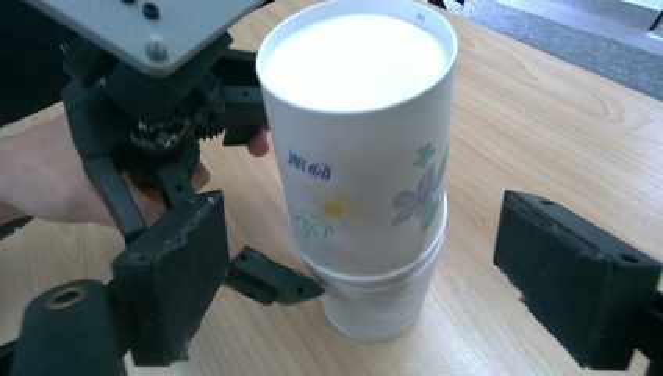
How far from the camera would you say the uppermost cup near (363, 133) is (cm)?
8.6 cm.
which is deeper the surface at (438, 69) or the surface at (457, 115)
The surface at (457, 115).
Which is farther from the spot the photo was taken from, the surface at (335, 354) or the surface at (261, 107)?
The surface at (335, 354).
Estimate the camera's range to the surface at (646, 243). Report lengths in cm.
23.6 cm.
What distance is the surface at (294, 361) from the camera at (cm)?
22.3 cm.
From this vantage point, how far off is the surface at (113, 32) (cm)?
8.6 cm.
The uppermost cup near (363, 133) is how far from the surface at (261, 107) (cm)?
9.7 cm.
